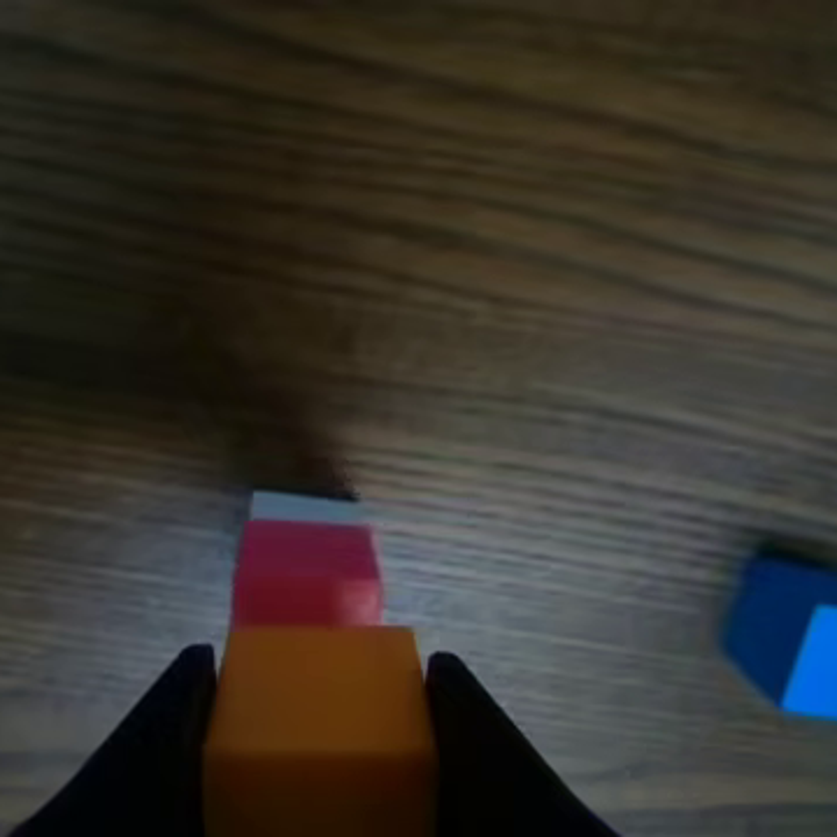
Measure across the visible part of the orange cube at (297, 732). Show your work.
True span ~ 2.4 cm
Edge pixels: (210, 732), (431, 732)
Span in pixels = 431 - 210 = 221 px
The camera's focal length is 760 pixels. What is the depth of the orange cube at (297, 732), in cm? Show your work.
Depth = focal length * true span / span in pixels = 760 * 2.4 / 221 = 8.3 cm
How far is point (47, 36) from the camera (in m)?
0.157
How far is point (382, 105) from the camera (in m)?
0.161
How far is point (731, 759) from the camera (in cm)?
19.7
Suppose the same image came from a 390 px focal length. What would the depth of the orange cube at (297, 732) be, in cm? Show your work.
Depth = focal length * true span / span in pixels = 390 * 2.4 / 221 = 4.2 cm
